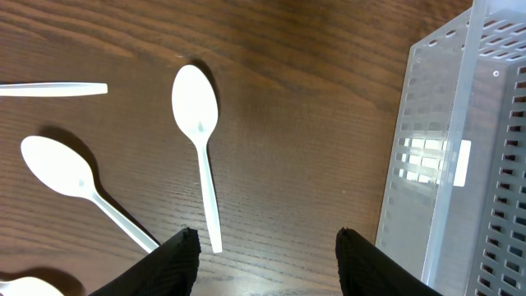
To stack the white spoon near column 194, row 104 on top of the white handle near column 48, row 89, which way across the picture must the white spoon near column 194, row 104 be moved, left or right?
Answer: Left.
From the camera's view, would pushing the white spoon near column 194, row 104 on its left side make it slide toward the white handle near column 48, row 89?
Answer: No.
